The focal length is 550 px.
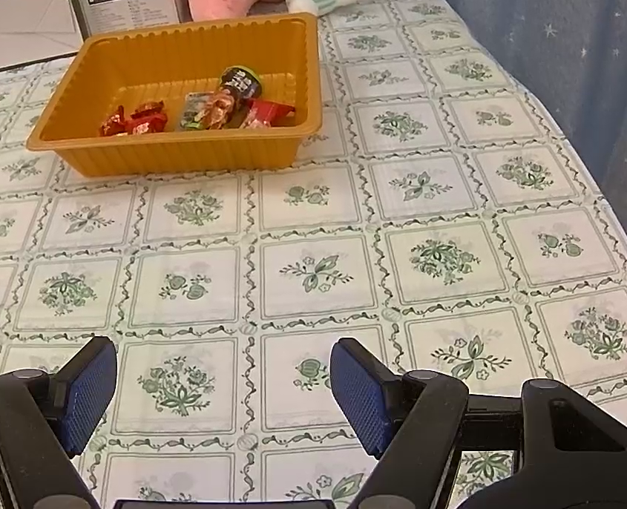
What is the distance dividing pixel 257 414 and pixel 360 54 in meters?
0.452

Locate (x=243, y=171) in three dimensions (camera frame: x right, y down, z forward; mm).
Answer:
(-64, -77, 503)

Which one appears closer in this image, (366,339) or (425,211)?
(366,339)

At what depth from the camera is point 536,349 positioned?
360mm

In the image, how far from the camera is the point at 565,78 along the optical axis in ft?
3.130

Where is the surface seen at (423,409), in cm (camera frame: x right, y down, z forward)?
(1.8, 2.5, 8.6)

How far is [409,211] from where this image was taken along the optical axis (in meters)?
0.457

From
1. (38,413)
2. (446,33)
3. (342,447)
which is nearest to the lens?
(38,413)

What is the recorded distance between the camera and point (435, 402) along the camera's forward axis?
8.8 centimetres

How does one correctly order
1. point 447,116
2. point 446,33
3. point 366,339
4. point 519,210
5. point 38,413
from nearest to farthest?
1. point 38,413
2. point 366,339
3. point 519,210
4. point 447,116
5. point 446,33

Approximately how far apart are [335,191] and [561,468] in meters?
0.420

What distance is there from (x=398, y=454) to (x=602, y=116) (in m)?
1.196

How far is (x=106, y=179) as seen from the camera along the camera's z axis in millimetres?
510

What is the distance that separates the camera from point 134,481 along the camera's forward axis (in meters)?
0.312

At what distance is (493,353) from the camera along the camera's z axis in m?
0.362

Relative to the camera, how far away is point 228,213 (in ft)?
1.531

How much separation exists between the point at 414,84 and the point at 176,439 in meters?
0.434

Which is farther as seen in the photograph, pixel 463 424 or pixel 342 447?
pixel 342 447

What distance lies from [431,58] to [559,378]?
408 mm

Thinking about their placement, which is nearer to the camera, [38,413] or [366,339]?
[38,413]

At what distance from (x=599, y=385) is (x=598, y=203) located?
180 millimetres

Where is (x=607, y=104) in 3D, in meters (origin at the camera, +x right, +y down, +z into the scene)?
(0.633, -0.298, 1.025)

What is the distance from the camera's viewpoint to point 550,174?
1.556 ft
